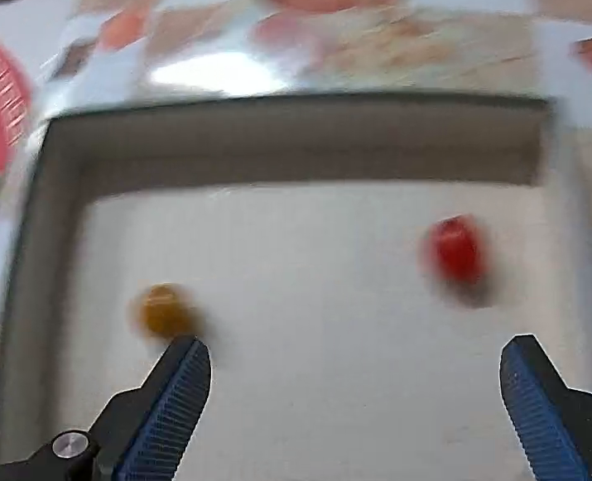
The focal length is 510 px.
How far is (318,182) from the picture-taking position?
0.20m

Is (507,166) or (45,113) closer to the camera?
(507,166)

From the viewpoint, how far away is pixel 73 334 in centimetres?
19.8

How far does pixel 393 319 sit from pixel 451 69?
117 millimetres

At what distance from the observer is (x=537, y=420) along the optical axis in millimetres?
88

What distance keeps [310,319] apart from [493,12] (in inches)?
6.86

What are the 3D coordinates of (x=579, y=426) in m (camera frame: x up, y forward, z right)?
(-0.034, 0.077, 0.049)

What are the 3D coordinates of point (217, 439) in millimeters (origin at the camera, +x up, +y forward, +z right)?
(-73, 176, -30)

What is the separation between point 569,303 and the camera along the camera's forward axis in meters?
0.16

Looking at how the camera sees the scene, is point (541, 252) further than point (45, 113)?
No

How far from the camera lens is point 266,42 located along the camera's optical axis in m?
0.23

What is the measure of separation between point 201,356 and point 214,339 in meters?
0.07

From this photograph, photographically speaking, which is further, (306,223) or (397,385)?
(306,223)

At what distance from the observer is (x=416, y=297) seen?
184 millimetres

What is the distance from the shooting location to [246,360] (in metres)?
0.18

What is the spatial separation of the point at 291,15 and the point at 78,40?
124mm

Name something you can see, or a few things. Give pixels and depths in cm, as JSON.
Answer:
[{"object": "yellow tomato", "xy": [163, 307], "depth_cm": 18.4}, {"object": "red tomato", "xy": [455, 249], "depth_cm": 16.9}, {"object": "shallow white tray", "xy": [300, 127], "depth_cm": 19.7}]

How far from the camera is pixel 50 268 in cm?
20.0
